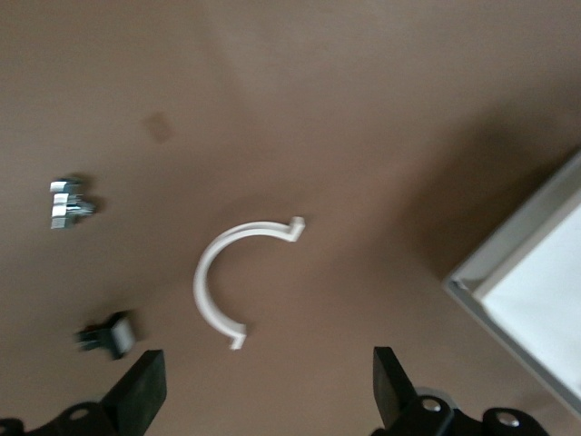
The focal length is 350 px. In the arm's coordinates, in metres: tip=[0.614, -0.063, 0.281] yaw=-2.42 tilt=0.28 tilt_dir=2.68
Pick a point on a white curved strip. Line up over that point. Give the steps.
White curved strip: pixel (201, 282)
Going straight down, the gripper lands at: (259, 194)
Error right in the picture ~ -0.078 m
Error up in the picture ~ -0.106 m
Picture right, in the arm's axes = (cos(yaw), sin(yaw)) = (cos(-2.42), sin(-2.42)) = (-0.751, -0.661)
Picture up, in the arm's axes = (-sin(yaw), cos(yaw)) = (0.661, -0.751)
Move = error right * picture right + error up * picture up = -0.078 * (-0.751, -0.661) + (-0.106) * (0.661, -0.751) = (-0.011, 0.131) m
Goal = tip + move = (0.614, -0.063) + (-0.011, 0.131) = (0.603, 0.068) m
Distance to move = sqrt((-0.011)**2 + 0.131**2) = 0.131 m
Lined up to begin with (within 0.02 m)? 0.131 >= 0.02, so no
